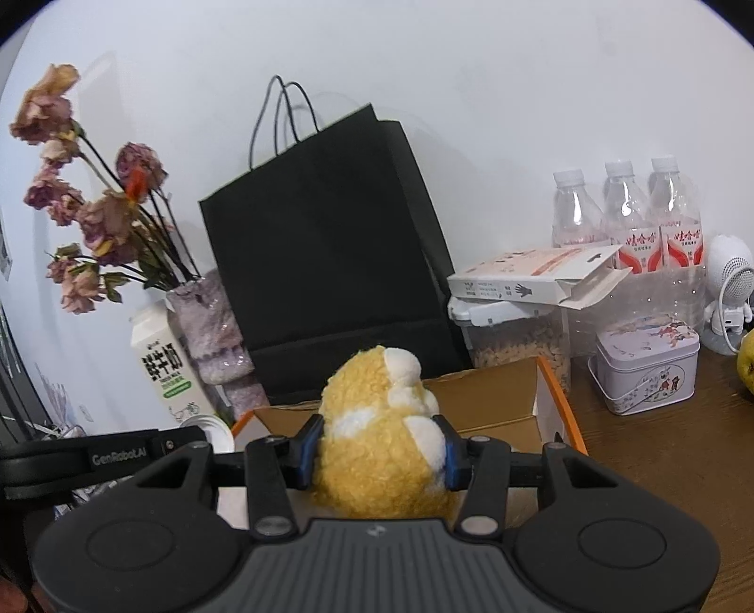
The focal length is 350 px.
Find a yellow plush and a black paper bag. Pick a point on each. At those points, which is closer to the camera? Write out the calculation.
Yellow plush: at (381, 465), depth: about 9.5 cm
Black paper bag: at (325, 273), depth: about 33.8 cm
Depths: 9.5 < 33.8
Closer: yellow plush
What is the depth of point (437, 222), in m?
0.371
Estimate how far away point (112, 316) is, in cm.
70.6
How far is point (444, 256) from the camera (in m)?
0.354
